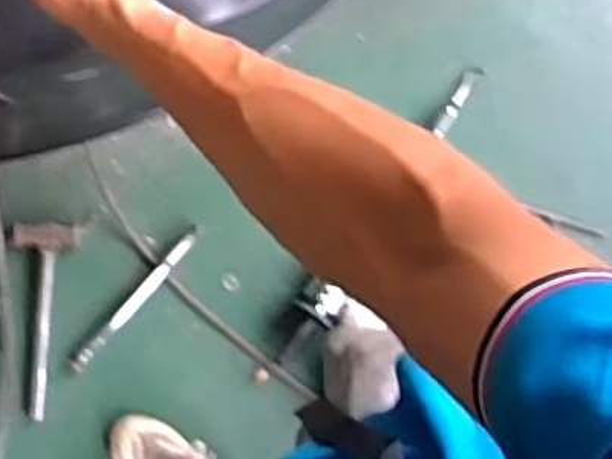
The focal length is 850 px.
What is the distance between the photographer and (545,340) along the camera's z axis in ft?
1.010

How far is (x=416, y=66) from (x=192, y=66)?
1.124m

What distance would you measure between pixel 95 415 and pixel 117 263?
254 mm

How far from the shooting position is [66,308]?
1.390 metres

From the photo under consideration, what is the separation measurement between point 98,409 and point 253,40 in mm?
709

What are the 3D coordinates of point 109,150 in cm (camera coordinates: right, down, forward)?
(-33.4, -13.3, 139.9)

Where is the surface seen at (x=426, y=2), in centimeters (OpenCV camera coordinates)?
(20.5, -40.1, 150.6)

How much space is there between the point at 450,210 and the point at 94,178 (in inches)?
43.20

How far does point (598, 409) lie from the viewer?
282 millimetres

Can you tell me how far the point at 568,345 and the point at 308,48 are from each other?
1.231m

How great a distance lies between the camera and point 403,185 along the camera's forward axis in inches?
15.37

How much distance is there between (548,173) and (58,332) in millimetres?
898

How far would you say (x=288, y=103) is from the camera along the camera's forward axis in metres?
0.421

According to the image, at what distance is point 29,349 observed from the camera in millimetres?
1383

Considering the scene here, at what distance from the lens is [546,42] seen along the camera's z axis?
1563 millimetres

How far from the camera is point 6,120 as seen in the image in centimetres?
128.7

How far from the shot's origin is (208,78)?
0.447 metres

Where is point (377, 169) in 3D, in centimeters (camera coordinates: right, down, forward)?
(3.1, -2.8, 39.6)
